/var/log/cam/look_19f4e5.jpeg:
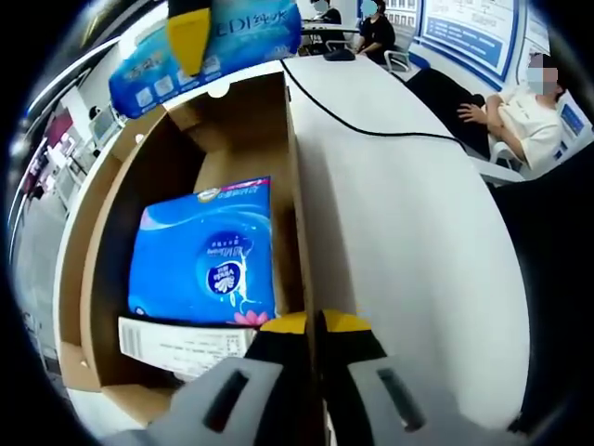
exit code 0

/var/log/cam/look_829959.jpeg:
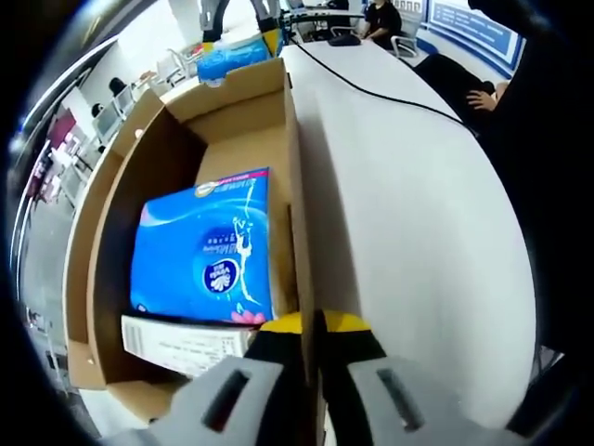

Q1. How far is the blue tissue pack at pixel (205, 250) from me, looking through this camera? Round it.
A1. Approximately 4 in.

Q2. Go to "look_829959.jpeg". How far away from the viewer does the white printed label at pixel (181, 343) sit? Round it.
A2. Close to 3 in.

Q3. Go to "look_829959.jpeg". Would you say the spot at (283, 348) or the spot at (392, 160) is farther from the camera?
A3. The spot at (392, 160) is further away.

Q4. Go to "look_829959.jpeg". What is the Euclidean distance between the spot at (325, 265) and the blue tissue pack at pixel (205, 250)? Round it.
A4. 4 in or so.

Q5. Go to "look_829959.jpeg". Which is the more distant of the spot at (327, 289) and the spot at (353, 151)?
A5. It would be the spot at (353, 151).

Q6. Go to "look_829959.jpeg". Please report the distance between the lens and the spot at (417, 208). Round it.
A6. 6 in or so.

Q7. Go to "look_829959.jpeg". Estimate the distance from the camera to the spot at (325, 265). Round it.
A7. Maybe 6 in.

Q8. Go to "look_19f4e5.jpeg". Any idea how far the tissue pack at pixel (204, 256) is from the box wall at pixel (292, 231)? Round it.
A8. Close to 3 in.

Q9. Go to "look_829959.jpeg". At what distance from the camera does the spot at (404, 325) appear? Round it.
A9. Somewhere near 5 in.

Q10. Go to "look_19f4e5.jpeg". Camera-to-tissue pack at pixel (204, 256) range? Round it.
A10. The tissue pack at pixel (204, 256) sits about 4 in away.

